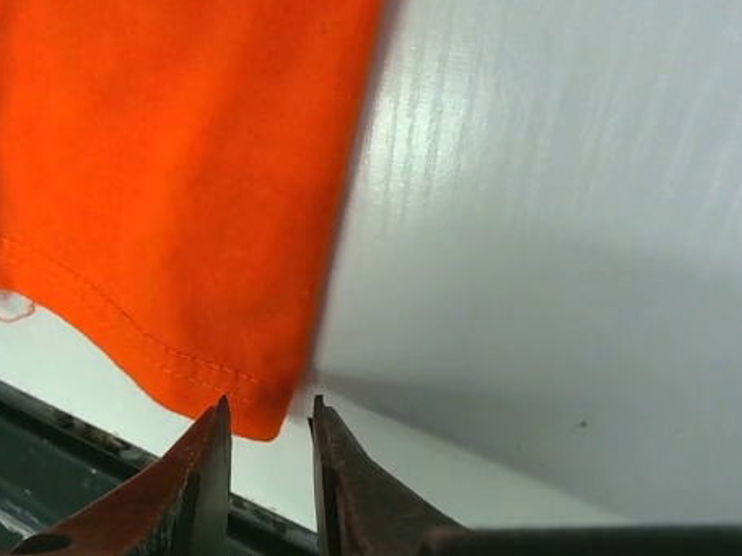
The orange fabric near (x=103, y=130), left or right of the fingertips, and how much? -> With respect to the gripper tips, the lateral displacement of the orange fabric near (x=103, y=130) is 4.2 cm to the left.
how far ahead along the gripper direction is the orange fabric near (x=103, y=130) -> In the pointing direction, the distance still to close between the jaws and the orange fabric near (x=103, y=130) is 6.4 cm.
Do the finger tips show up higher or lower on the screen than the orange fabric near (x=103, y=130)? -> The finger tips are lower in the picture.
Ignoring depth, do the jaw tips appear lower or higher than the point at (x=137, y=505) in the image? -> The jaw tips are higher in the image.
